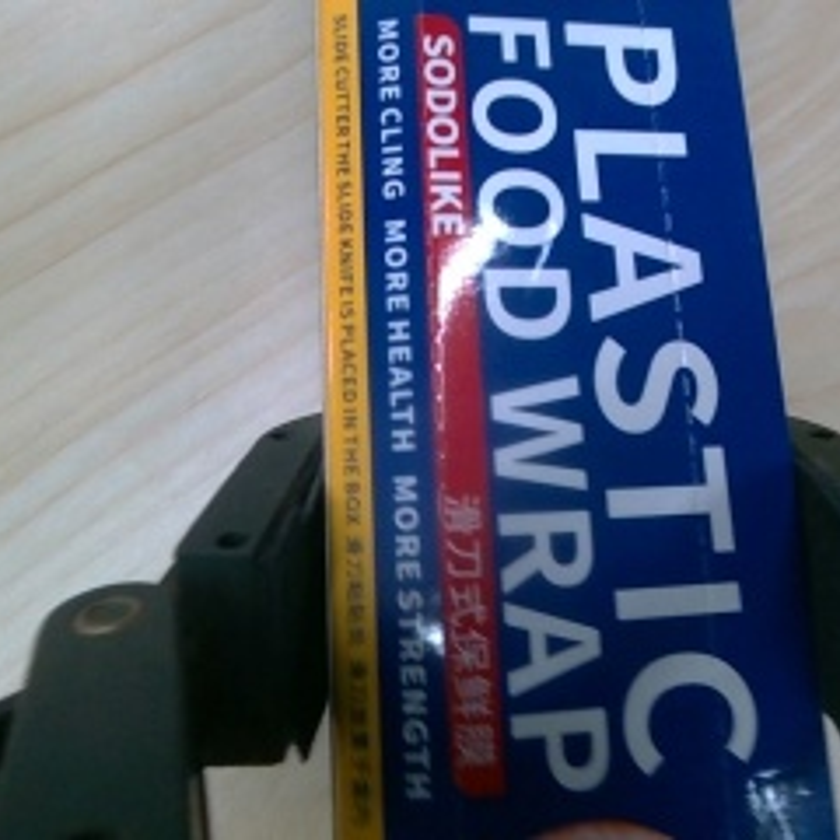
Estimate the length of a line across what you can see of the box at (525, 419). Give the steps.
Actual size ≈ 5.3 cm
Opposite edges: (328, 425), (783, 412)
Size in the image = √((783 - 328)² + (425 - 412)²) = 455 px
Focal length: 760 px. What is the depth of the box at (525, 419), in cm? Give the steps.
Depth = focal length · actual size / size in the image = 760 · 5.3 / 455 = 8.9 cm
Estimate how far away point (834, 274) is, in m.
0.150
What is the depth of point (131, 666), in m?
0.060
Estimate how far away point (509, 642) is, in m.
0.081
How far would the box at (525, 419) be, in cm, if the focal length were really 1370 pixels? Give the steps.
Depth = focal length · actual size / size in the image = 1370 · 5.3 / 455 = 16.0 cm
